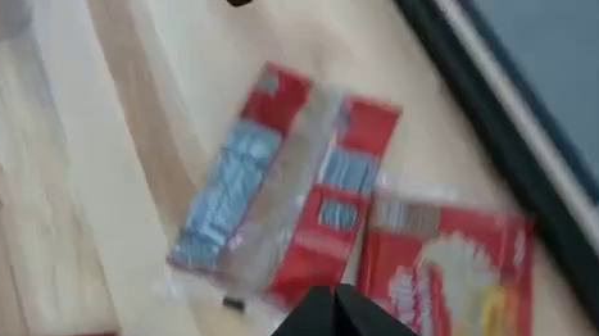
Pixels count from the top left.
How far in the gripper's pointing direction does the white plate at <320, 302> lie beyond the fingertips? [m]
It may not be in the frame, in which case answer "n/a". n/a
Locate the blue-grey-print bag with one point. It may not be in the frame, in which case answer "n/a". <282, 191>
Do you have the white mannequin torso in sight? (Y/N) N
